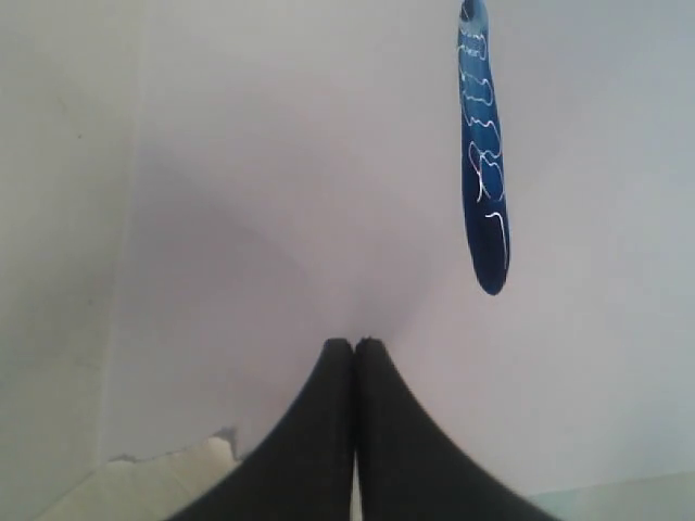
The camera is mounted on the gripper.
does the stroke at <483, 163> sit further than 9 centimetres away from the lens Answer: yes
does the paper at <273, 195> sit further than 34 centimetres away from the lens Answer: no
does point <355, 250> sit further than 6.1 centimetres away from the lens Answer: yes
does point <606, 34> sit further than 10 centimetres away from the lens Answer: yes
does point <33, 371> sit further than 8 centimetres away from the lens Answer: yes
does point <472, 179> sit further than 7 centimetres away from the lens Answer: yes
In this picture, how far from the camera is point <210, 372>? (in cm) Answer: 12.5 centimetres
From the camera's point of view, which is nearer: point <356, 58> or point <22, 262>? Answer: point <22, 262>
